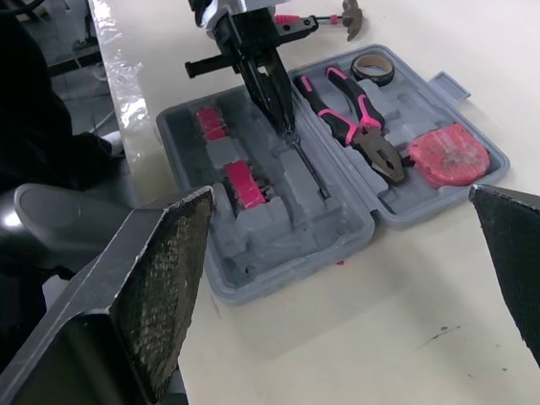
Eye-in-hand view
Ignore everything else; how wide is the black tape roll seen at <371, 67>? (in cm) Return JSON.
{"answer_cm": 4.2}
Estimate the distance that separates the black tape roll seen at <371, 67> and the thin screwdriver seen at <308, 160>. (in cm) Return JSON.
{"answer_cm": 13.7}
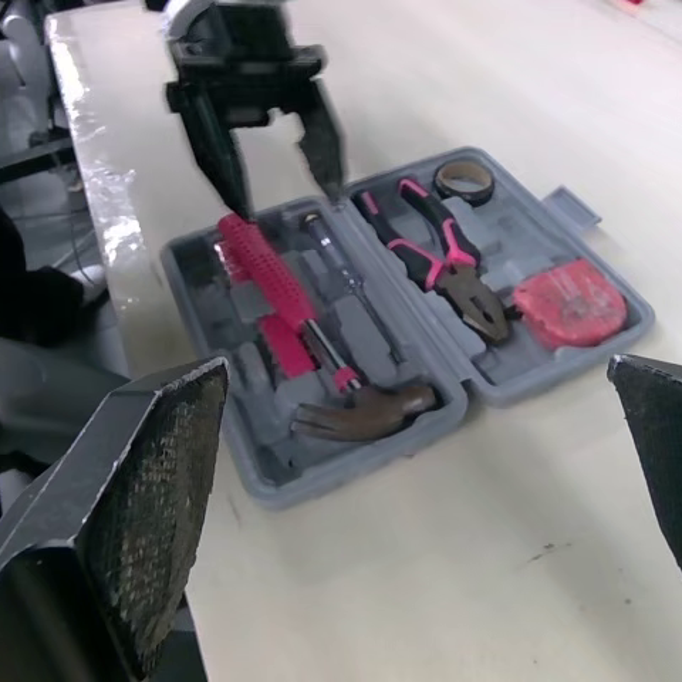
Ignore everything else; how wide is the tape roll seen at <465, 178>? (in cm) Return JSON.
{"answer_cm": 4.3}
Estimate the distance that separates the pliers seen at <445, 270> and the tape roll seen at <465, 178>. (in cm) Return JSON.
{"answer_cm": 9.6}
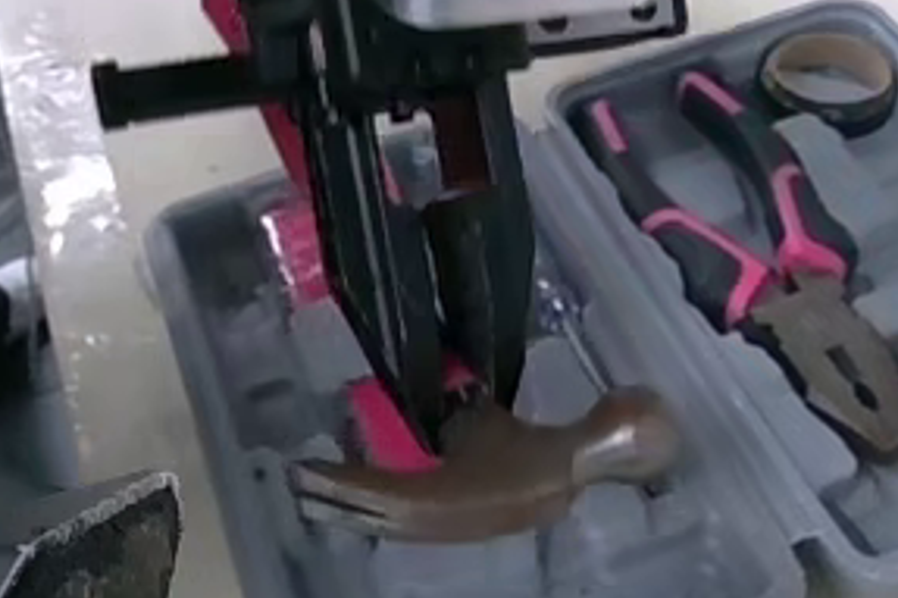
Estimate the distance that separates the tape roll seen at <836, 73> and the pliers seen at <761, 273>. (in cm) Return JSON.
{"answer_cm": 9.7}
